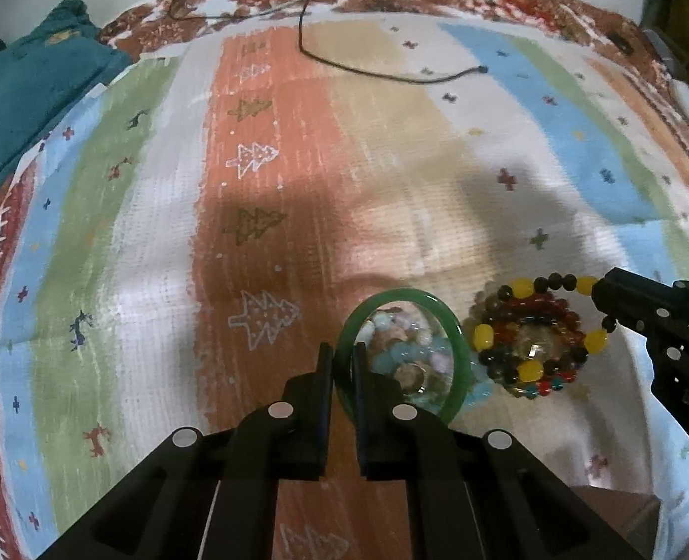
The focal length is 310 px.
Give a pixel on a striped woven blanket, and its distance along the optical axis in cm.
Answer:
(286,174), 20.9 cm

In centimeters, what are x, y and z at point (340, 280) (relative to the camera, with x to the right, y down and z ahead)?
(-0.2, 0.0, 17.9)

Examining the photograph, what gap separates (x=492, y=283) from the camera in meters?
0.177

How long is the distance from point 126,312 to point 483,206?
0.253 metres

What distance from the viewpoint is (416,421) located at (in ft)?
0.242

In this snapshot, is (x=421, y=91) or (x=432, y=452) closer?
(x=432, y=452)

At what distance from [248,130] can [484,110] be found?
219 millimetres

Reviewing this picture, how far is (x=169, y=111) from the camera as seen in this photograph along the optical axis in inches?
9.77

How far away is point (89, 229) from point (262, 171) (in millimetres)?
166

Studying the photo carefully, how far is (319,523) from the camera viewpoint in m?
0.121

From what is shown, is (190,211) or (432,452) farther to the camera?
(190,211)

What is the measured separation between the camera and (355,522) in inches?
4.81

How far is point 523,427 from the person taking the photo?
144 mm

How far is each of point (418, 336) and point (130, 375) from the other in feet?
0.582

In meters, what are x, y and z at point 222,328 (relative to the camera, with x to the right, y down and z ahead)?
(-0.070, 0.028, 0.166)

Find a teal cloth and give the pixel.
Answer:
(32, 104)

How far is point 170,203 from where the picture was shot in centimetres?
20.0

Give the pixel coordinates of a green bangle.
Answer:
(407, 294)

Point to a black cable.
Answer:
(387,77)

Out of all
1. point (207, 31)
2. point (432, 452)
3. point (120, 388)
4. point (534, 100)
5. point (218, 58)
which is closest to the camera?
point (432, 452)

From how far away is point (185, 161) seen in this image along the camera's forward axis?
0.714 ft
